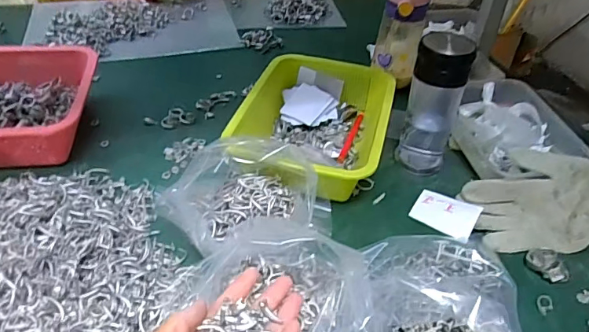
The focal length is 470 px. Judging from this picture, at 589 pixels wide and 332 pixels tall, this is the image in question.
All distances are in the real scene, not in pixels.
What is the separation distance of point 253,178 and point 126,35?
523mm

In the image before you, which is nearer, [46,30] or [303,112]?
[303,112]

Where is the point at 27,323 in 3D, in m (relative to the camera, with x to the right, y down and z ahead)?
(-0.233, 0.137, 0.408)

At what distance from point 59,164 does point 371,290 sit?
0.44 m

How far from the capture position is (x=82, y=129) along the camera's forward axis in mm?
683

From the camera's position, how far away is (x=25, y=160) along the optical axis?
1.967 feet

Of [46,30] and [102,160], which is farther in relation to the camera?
[46,30]

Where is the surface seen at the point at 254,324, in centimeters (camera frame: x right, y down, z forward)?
(-2.6, 10.2, 30.2)

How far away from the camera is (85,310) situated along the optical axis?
0.43m

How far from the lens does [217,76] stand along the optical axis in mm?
804

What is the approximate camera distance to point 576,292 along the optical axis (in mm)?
502

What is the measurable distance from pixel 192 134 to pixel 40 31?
436 mm

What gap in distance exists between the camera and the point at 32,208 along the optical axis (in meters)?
0.48

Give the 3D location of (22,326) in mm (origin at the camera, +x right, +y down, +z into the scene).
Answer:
(-236, 139, 405)

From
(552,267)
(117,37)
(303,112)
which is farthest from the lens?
(117,37)

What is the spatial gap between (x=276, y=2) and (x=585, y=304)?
82.4 centimetres

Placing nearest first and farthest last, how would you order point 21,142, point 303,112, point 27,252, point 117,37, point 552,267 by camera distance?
point 27,252 → point 552,267 → point 21,142 → point 303,112 → point 117,37

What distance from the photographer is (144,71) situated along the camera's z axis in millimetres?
810

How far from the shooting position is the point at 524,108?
705 millimetres

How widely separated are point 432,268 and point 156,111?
1.536 feet

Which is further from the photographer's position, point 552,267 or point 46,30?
point 46,30

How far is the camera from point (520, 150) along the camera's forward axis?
0.59m

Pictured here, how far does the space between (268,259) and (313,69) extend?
36.8 centimetres
